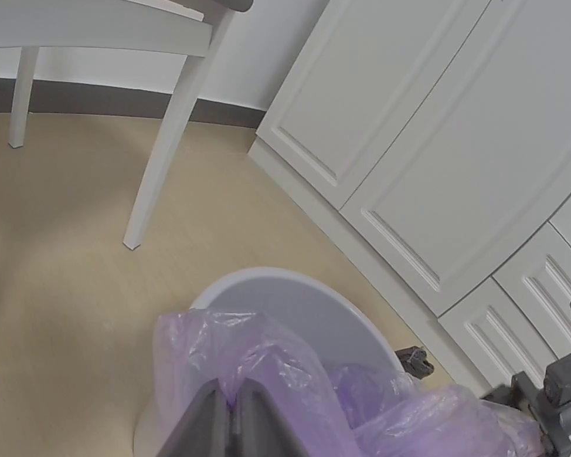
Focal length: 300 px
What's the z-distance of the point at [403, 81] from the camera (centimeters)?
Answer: approximately 72.6 centimeters
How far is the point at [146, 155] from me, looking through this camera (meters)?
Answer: approximately 0.735 meters
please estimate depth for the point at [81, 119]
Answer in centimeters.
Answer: approximately 68.3 centimeters
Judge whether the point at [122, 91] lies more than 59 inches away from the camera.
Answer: no
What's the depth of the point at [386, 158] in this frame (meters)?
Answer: approximately 0.792 meters
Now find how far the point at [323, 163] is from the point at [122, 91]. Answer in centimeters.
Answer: approximately 63.2 centimeters
